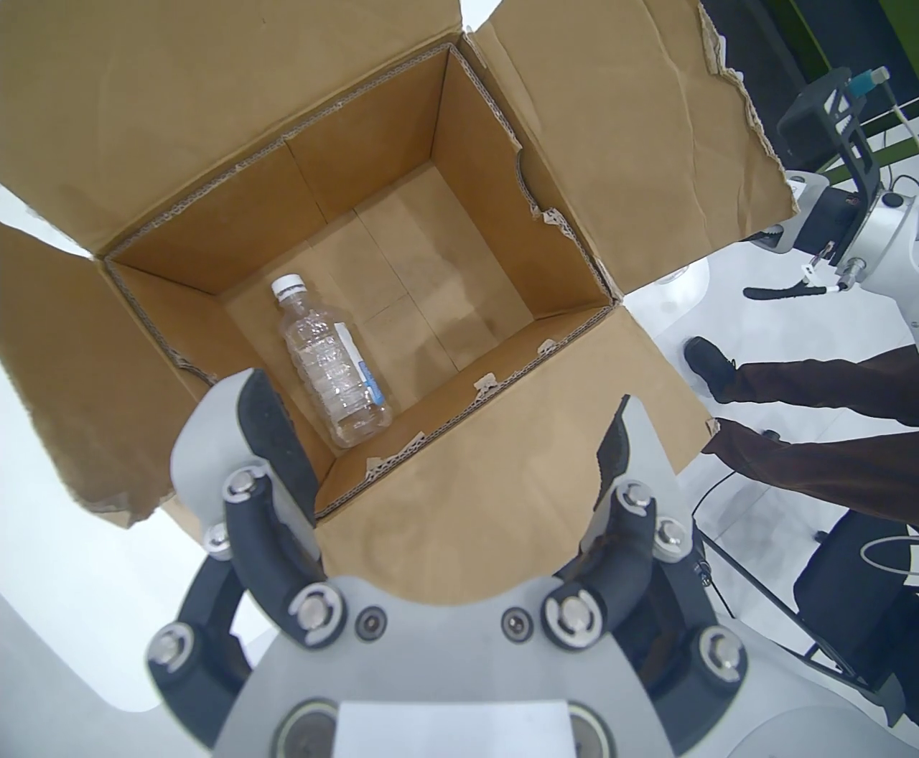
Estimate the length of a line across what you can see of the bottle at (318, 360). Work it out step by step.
Real size ~ 6.3 cm
Edge pixels: (298, 371), (353, 342)
Size in the image = sqrt((353 - 298)**2 + (371 - 342)**2) = 62 px
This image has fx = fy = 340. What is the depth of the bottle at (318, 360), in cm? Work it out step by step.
Distance = focal length * real size / size in the image = 340 * 6.3 / 62 = 34.5 cm
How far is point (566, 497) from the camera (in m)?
0.244
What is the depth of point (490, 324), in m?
0.407
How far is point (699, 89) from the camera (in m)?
0.191
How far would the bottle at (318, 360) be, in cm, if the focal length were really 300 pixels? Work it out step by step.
Distance = focal length * real size / size in the image = 300 * 6.3 / 62 = 30.5 cm
